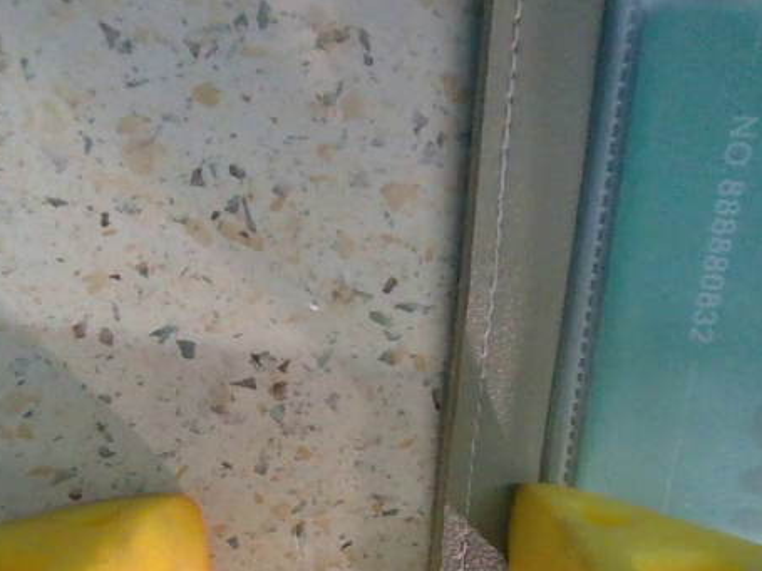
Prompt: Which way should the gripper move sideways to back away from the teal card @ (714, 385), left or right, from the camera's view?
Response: Left

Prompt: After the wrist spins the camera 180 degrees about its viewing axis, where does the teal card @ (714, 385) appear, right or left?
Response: Left

